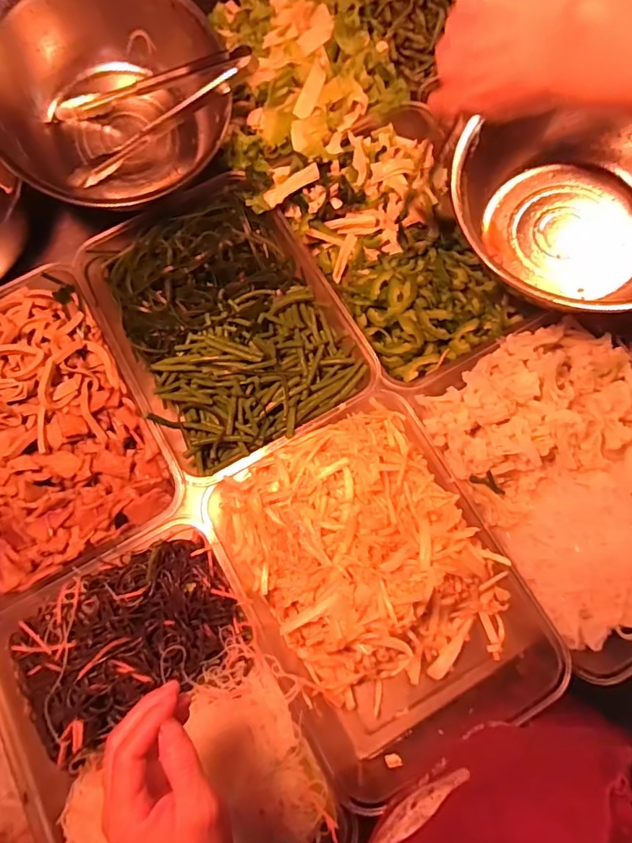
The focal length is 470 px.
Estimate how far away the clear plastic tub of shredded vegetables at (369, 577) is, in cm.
49.7
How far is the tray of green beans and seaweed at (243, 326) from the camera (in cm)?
58.1
